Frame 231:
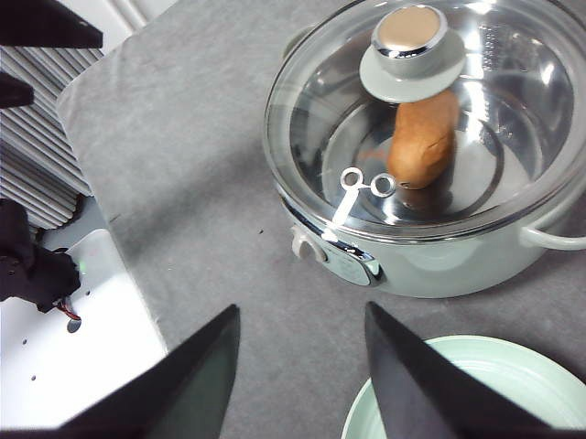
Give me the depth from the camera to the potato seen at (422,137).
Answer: 331 mm.
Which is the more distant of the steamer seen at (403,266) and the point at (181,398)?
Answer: The steamer seen at (403,266).
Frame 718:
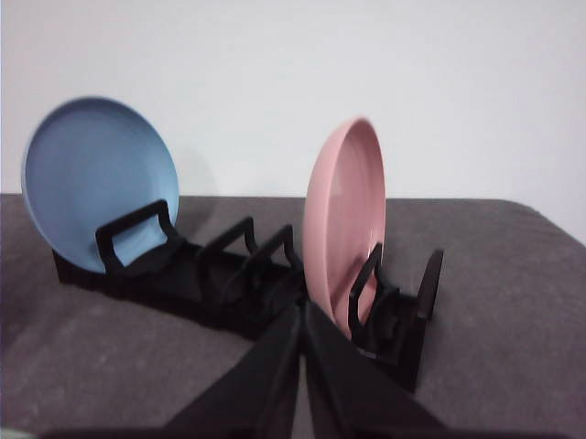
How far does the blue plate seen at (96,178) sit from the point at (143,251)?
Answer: 99 mm.
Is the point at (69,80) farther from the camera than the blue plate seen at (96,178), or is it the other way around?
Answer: The point at (69,80).
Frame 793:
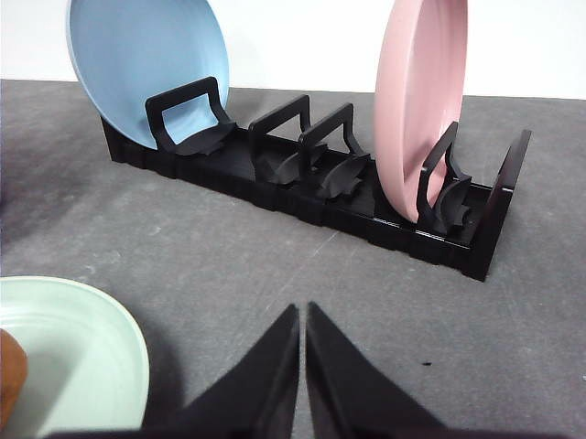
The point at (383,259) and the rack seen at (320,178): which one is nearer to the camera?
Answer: The point at (383,259).
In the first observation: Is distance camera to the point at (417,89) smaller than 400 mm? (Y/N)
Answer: Y.
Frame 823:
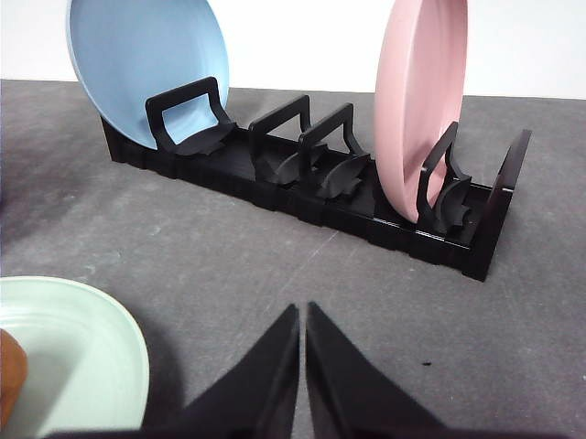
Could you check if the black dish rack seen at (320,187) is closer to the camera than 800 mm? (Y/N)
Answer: Y.
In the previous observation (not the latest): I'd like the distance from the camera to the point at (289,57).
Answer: 677 mm.
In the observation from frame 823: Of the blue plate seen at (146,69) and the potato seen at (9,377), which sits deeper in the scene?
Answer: The blue plate.
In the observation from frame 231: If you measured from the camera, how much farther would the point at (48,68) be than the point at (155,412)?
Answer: 1232 mm.
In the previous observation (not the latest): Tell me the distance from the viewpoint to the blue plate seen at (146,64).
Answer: 446 mm.
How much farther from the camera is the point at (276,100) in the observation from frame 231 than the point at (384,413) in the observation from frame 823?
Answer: 288 mm.
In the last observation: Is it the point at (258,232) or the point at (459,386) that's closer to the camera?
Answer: The point at (459,386).
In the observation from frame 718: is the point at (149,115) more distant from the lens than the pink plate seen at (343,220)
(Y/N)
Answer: Y.
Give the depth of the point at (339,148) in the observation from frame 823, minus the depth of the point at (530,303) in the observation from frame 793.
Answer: 214 mm.
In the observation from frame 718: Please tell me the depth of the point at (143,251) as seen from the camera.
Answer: 505 mm.
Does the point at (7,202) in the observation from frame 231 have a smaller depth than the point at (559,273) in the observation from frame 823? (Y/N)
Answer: N.
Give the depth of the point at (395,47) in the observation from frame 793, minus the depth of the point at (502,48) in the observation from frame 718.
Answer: -426 mm.
